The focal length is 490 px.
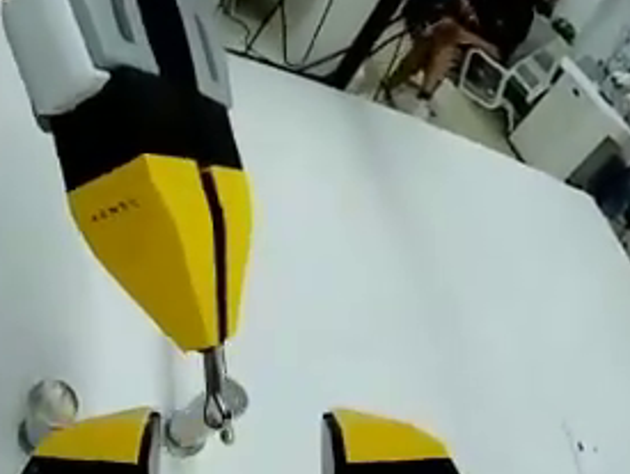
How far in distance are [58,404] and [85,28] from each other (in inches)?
5.31

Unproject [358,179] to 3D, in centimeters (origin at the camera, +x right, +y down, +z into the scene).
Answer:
(4.5, -5.7, 48.7)

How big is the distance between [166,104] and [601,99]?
12.407ft

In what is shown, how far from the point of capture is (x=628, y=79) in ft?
11.73

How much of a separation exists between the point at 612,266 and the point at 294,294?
749mm

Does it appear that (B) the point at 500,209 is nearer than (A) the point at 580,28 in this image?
Yes

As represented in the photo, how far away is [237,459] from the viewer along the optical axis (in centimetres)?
24.8

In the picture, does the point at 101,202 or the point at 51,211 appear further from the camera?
the point at 51,211

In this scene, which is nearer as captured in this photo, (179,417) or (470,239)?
(179,417)

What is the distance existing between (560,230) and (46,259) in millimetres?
740

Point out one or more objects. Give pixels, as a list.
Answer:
- thin silver cotter pin (221, 383)

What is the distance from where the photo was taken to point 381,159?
54.1 cm

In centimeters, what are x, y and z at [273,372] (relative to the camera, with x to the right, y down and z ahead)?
(-2.4, 8.5, 29.7)

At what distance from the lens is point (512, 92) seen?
128.38 inches

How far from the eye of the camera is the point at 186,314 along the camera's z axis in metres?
0.11

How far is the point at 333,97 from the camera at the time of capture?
22.55 inches

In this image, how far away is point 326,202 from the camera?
43.4cm

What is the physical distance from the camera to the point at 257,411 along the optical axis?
10.77 inches
